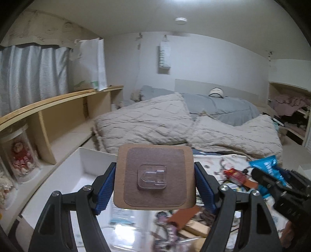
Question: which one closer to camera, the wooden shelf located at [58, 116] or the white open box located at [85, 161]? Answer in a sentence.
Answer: That would be the white open box.

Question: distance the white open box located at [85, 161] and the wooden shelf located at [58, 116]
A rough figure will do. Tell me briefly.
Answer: Roughly 21 inches.

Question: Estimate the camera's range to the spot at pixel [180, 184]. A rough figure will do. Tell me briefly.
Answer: Looks like 4 inches.

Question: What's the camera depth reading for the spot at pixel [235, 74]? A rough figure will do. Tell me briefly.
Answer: 40 inches, roughly.

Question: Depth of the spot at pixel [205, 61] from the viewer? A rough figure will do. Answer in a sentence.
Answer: Its depth is about 40 inches.

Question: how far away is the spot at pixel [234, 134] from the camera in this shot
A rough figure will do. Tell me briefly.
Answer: 25 inches or so.

